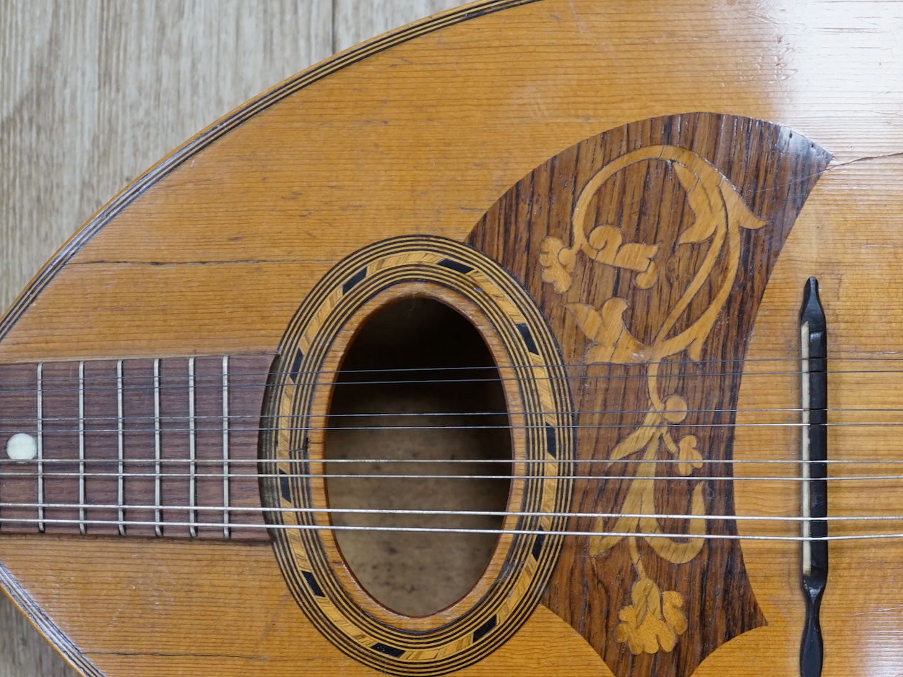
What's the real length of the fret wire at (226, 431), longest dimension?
3.7 cm
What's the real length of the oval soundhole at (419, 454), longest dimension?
7.5 cm
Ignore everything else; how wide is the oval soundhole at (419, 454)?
4.2 cm
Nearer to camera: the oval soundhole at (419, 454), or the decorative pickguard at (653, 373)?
The decorative pickguard
